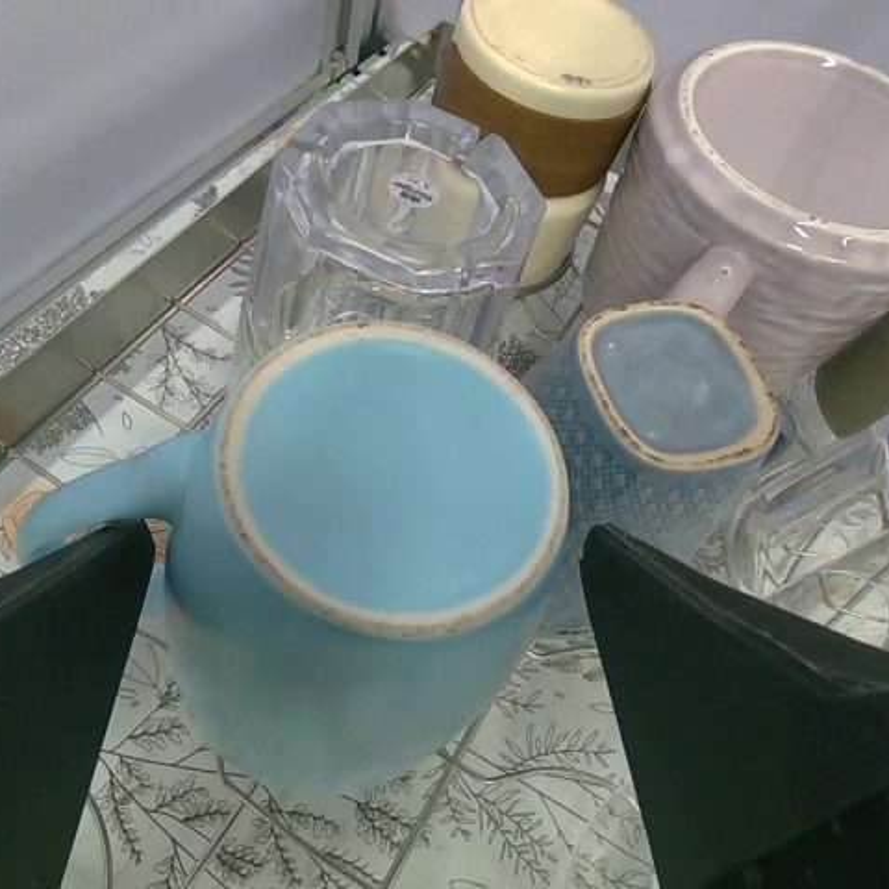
A vertical partition drawn in the image halfway between the light blue mug @ (365, 508) and the lilac mug @ (789, 199) splits the picture in two. Which part holds the light blue mug @ (365, 508): left or right?
Answer: Left.
To group a napkin with the lilac mug @ (789, 199), which side of the photo, right or left, should it be placed on?
Answer: Right.
With one ping from a sonar on the camera, would it pick up the echo off the light blue mug @ (365, 508) after the one off the lilac mug @ (789, 199)?
Answer: No.
Suppose you skip the lilac mug @ (789, 199) except when it is nearer the camera than the light blue mug @ (365, 508). Do you skip the lilac mug @ (789, 199)?
Answer: Yes.
